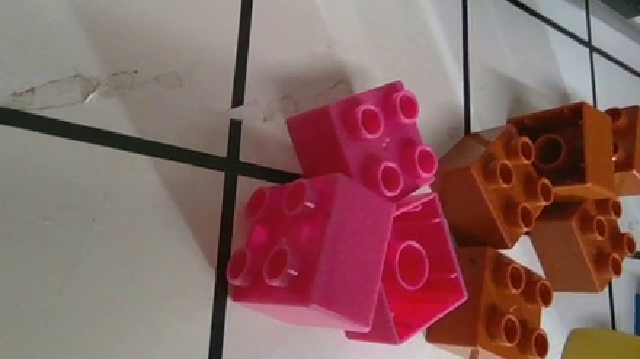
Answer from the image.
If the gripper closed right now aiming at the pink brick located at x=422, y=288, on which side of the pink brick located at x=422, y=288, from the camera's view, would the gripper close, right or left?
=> Left
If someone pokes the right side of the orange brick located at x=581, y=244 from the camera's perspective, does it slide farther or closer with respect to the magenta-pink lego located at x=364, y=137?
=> Closer
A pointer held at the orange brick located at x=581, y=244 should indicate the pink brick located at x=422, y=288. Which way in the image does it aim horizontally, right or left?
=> Left
